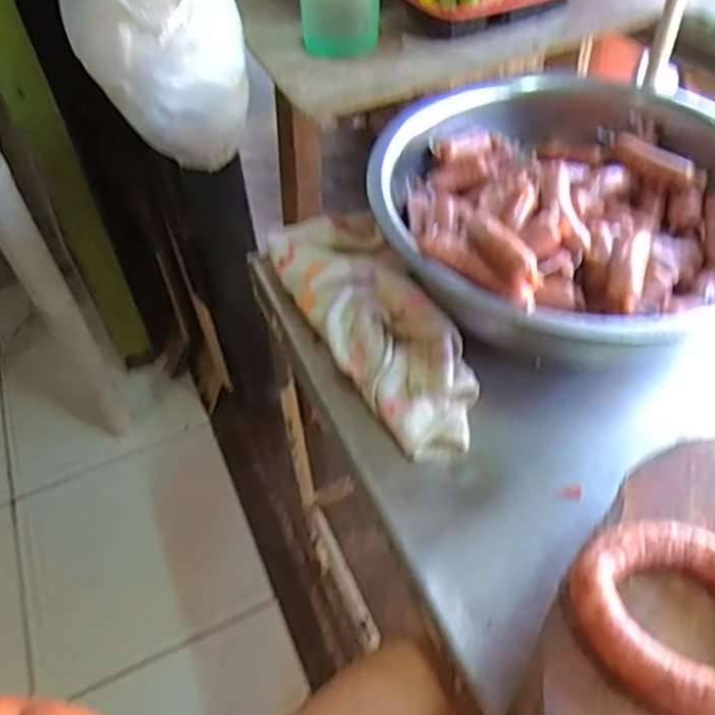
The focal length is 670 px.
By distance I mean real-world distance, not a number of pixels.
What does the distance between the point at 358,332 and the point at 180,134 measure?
347 mm

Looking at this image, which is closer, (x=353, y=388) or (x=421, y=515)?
(x=421, y=515)

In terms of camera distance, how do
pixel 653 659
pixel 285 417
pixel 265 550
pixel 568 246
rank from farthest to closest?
pixel 265 550 → pixel 285 417 → pixel 568 246 → pixel 653 659

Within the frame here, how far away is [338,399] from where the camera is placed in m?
0.616

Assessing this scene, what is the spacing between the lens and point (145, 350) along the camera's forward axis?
142.6 cm

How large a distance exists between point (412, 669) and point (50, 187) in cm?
100.3

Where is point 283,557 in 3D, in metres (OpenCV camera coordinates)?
(-0.133, 0.352, 1.244)

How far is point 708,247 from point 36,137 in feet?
3.208

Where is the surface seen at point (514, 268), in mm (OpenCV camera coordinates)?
(122, -72, 527)

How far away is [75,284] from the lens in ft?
4.397

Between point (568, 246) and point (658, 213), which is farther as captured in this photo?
point (658, 213)

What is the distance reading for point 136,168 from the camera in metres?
1.160

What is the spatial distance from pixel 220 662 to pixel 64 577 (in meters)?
0.329

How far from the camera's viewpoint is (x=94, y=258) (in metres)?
1.299

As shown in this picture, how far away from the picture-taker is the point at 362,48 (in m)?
0.734

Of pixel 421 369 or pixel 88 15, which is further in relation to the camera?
pixel 88 15

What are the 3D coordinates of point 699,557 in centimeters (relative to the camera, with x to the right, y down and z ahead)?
(19.1, 11.0, 39.8)

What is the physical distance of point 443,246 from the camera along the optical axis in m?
0.557

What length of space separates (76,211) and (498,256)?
0.950 meters

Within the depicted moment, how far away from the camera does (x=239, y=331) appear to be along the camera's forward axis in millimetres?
1290

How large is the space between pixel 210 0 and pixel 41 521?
1003 mm

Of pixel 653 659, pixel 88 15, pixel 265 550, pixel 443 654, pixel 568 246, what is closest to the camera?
pixel 653 659

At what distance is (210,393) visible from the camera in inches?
54.12
